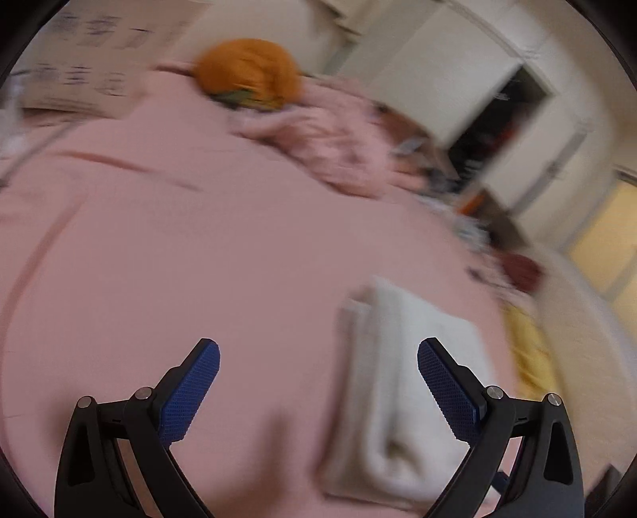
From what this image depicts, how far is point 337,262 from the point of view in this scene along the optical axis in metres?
0.329

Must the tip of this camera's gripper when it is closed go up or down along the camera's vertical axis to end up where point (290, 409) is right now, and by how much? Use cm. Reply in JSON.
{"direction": "down", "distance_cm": 7.2}

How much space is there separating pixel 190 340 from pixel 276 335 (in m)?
0.076

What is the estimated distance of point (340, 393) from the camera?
0.200 metres

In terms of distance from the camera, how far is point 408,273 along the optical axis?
0.439m

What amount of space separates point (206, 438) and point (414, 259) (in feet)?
1.613

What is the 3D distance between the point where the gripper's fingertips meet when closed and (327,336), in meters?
0.111

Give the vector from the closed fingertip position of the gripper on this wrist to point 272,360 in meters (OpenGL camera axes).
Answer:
(-0.036, -0.038, -0.056)

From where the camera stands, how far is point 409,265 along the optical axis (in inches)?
18.28

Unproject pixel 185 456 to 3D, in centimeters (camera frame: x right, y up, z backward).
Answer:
(-8.1, -11.4, -10.1)

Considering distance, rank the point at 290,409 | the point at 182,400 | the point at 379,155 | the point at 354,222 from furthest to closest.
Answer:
1. the point at 379,155
2. the point at 354,222
3. the point at 290,409
4. the point at 182,400

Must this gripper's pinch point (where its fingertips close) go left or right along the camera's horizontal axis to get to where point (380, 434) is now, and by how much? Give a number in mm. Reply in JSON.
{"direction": "right", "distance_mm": 44}

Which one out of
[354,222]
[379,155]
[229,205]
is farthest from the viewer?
[379,155]

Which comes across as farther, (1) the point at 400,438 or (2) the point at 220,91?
(2) the point at 220,91

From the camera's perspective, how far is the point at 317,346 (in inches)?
8.71

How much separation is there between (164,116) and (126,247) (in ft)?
1.083

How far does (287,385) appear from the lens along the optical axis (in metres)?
0.178

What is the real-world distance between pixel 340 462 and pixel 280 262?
0.206 meters

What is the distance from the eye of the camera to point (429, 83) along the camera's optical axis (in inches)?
43.31

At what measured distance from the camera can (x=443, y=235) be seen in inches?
32.91

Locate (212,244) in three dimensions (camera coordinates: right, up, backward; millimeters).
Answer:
(-104, 26, -226)

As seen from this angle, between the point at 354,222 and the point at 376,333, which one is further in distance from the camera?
the point at 354,222

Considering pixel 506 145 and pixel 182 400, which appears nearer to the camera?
pixel 182 400

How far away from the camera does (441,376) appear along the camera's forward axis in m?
0.084

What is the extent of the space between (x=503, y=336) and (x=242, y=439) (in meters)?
0.804

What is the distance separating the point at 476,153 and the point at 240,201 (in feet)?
5.394

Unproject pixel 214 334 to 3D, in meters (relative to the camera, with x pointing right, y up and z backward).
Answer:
(-0.079, -0.049, -0.172)
